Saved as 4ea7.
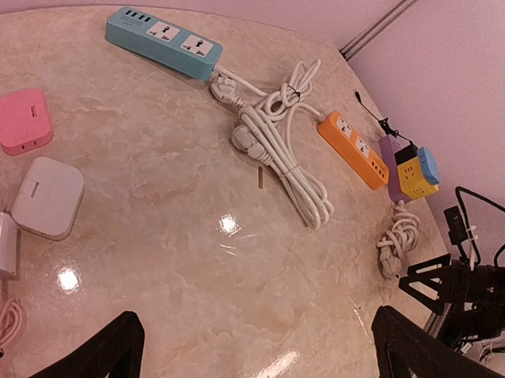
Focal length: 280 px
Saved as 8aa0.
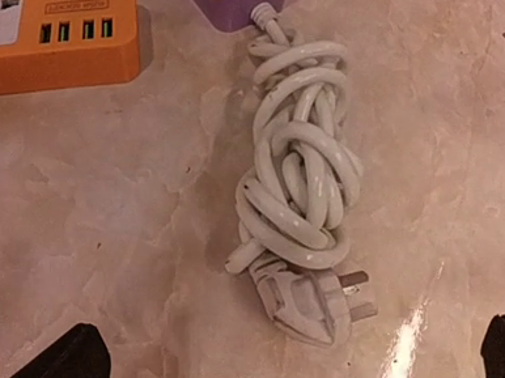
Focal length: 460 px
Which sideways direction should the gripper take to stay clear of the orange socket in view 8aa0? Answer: Right
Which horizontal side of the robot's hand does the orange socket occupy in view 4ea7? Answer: Right
